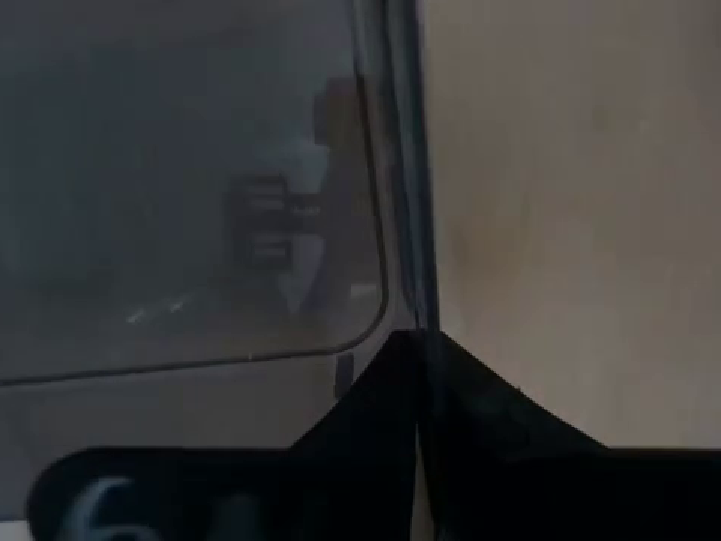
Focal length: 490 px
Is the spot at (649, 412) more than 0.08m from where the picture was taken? Yes.
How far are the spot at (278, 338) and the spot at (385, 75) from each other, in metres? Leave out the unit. 0.095
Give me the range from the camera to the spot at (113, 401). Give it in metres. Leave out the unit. 0.184
